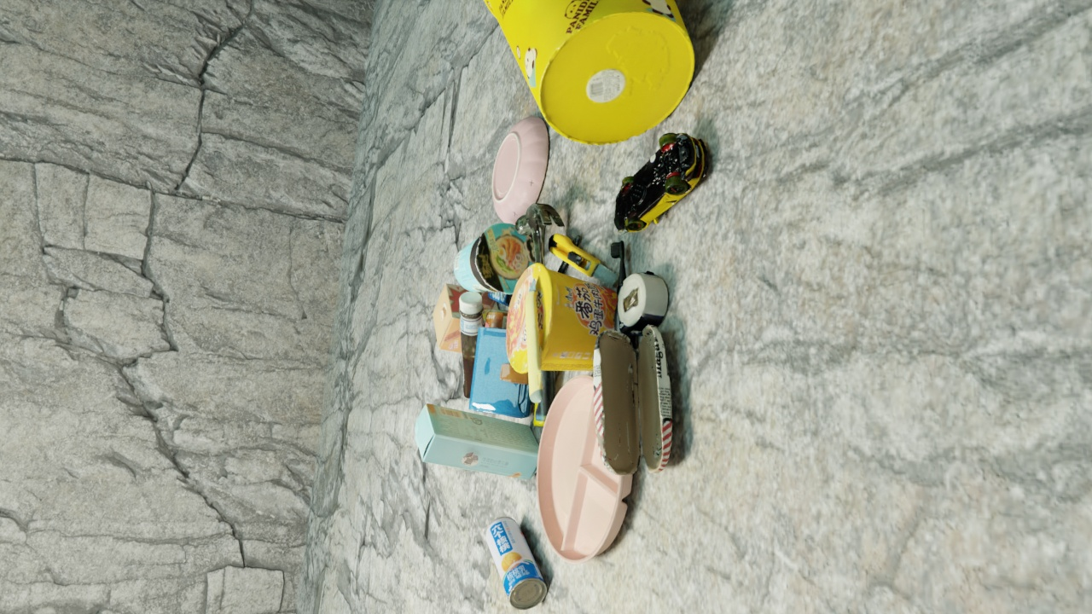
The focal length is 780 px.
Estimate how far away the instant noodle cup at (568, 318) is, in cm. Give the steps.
Edge pixels: (508, 318), (615, 318)
True size parallel to the image plane ~ 13.4 cm
Size in pixels = 615 - 508 = 107 px
Distance = focal length * true size / size in pixels = 780 * 13.4 / 107 = 97.7 cm
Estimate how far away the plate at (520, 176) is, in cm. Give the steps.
Edge pixels: (530, 116), (509, 223)
True size parallel to the image plane ~ 18.7 cm
Size in pixels = sqrt((530 - 509)**2 + (223 - 116)**2) = 109 px
Distance = focal length * true size / size in pixels = 780 * 18.7 / 109 = 133.8 cm
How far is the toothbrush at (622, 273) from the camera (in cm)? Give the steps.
Edge pixels: (623, 240), (633, 346)
True size parallel to the image plane ~ 12.9 cm
Size in pixels = sqrt((633 - 623)**2 + (346 - 240)**2) = 106 px
Distance = focal length * true size / size in pixels = 780 * 12.9 / 106 = 94.9 cm
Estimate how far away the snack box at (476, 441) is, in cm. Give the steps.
Edge pixels: (415, 430), (537, 451)
True size parallel to the image plane ~ 17.7 cm
Size in pixels = sqrt((537 - 415)**2 + (451 - 430)**2) = 124 px
Distance = focal length * true size / size in pixels = 780 * 17.7 / 124 = 111.3 cm
